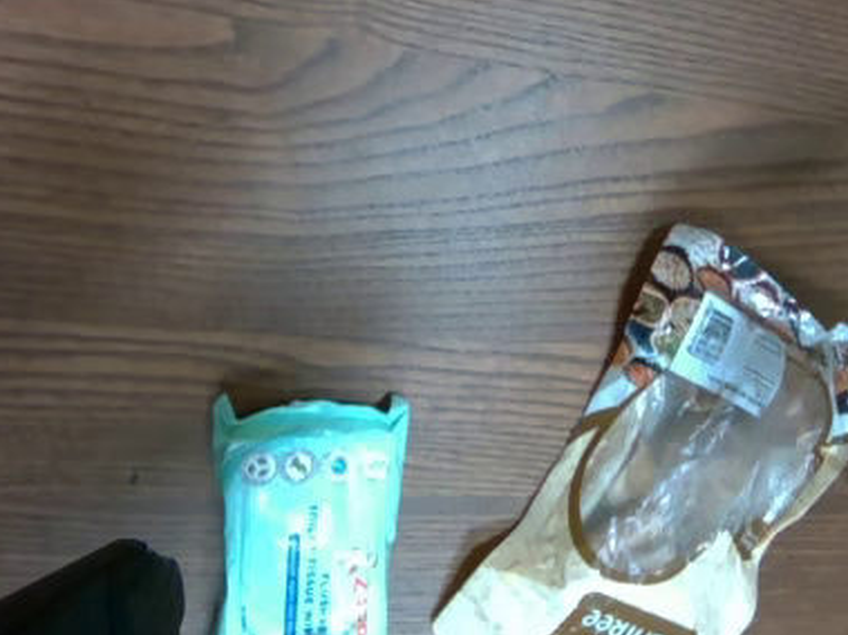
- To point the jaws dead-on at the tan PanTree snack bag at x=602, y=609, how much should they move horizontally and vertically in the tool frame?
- 4.1cm right and 18.8cm down in the gripper's own frame.
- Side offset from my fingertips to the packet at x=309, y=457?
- Estimate: 8.1cm left.
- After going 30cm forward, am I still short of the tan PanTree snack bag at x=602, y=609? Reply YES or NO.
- NO
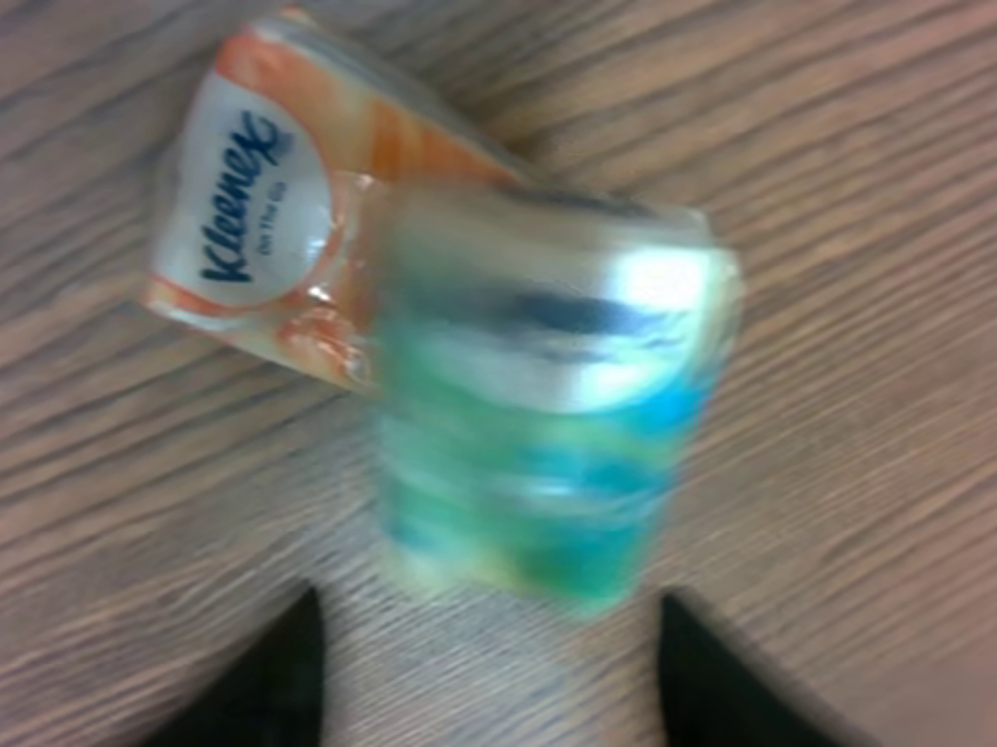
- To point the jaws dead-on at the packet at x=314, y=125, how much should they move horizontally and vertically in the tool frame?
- 3.1cm left and 6.2cm up in the gripper's own frame.
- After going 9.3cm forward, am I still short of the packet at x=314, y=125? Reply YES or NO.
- NO
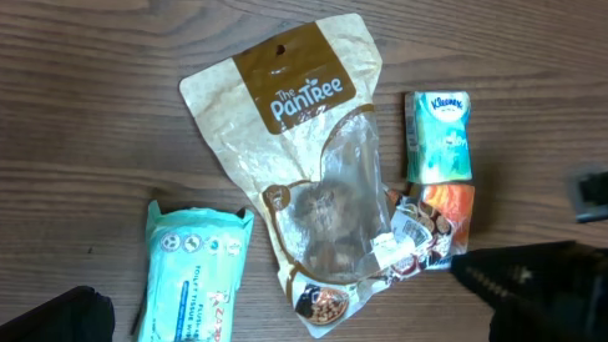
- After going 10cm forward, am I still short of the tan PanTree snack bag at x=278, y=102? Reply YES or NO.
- YES
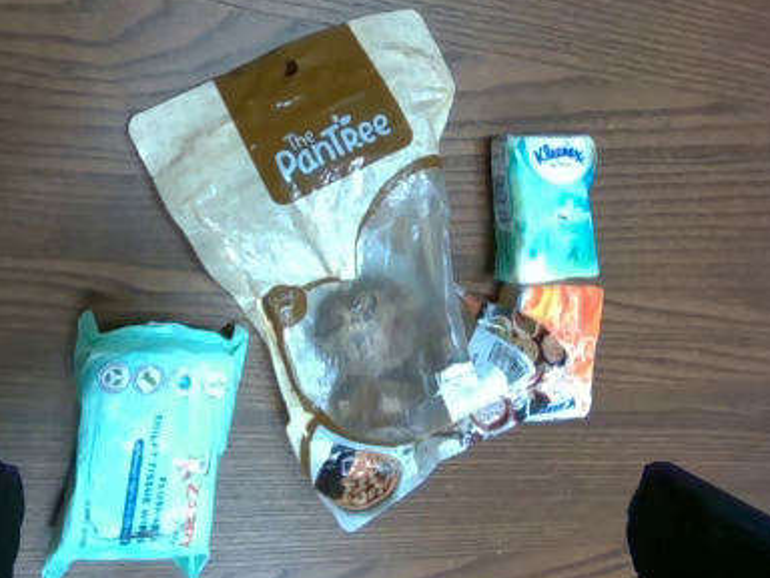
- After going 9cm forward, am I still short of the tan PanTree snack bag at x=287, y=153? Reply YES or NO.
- YES
